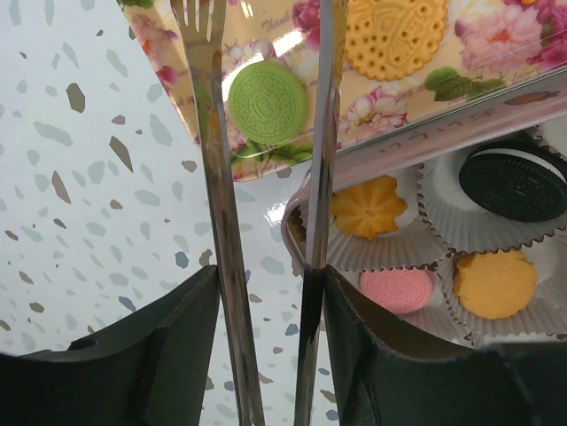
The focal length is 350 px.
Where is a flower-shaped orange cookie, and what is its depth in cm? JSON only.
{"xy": [367, 208], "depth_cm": 19.2}
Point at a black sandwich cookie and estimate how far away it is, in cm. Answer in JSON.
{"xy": [516, 181], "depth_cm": 15.0}
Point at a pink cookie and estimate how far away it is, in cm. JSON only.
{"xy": [402, 290], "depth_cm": 21.6}
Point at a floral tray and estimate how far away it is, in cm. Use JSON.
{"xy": [499, 43], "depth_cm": 15.6}
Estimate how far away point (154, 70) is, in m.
0.19
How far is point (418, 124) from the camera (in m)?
0.17
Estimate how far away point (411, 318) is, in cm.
22.1
